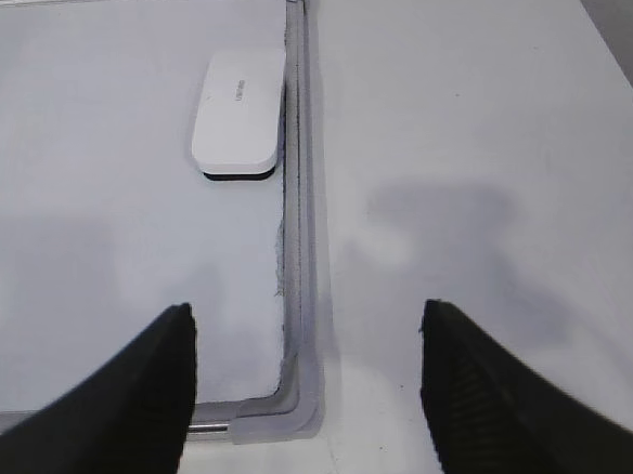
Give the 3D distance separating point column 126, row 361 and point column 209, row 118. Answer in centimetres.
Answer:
31.9
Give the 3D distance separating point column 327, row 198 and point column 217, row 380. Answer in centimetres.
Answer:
15.3
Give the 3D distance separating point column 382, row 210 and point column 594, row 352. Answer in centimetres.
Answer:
15.8
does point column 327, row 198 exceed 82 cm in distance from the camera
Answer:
No.
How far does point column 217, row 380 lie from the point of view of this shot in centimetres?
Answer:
30.5
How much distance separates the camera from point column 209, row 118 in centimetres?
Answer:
38.8
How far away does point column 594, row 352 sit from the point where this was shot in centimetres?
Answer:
31.5
